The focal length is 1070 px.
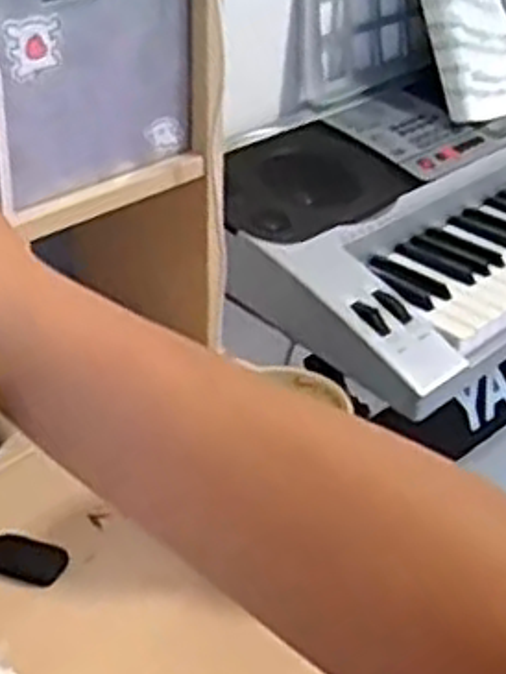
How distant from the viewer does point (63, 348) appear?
313 millimetres

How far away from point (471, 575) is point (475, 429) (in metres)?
1.11

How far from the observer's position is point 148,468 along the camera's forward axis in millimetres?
326

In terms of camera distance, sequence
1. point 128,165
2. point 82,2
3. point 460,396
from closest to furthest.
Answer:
point 82,2 < point 128,165 < point 460,396

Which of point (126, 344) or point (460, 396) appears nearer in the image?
point (126, 344)

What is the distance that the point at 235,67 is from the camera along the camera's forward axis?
127.2 centimetres

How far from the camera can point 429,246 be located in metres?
1.09

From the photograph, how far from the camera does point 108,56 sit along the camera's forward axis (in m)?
0.66

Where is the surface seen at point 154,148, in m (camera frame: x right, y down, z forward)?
(-0.068, -0.130, 0.726)

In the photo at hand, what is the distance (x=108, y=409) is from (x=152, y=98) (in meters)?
0.43

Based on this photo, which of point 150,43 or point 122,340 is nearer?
point 122,340

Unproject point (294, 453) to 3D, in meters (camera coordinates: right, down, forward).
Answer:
(0.012, 0.033, 0.320)

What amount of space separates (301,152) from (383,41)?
0.907ft

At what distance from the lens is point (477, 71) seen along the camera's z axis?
4.136 feet

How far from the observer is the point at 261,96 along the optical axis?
1245 millimetres

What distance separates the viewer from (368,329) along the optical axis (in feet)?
3.15

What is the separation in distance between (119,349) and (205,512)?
5.6cm

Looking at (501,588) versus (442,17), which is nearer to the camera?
(501,588)

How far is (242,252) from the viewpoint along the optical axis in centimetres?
101.7

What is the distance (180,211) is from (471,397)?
2.398ft

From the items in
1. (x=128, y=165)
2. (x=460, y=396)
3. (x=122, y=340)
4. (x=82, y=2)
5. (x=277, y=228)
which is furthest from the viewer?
(x=460, y=396)

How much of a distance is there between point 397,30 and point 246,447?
107.9 centimetres

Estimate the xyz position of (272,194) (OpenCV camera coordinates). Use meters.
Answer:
(0.019, -0.141, 1.050)
